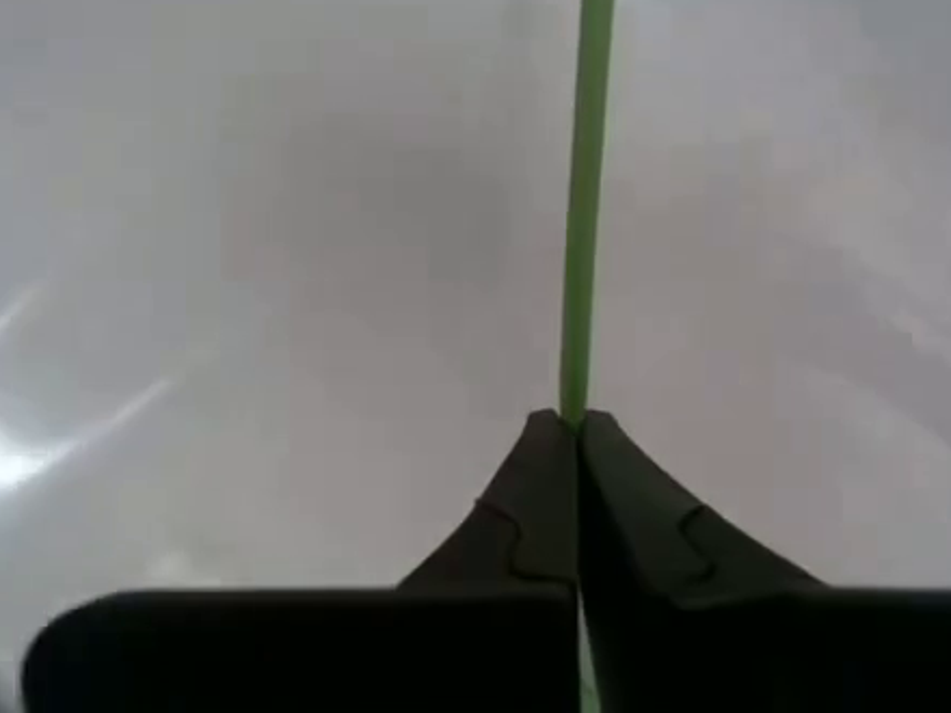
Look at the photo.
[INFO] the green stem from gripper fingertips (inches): 3.3
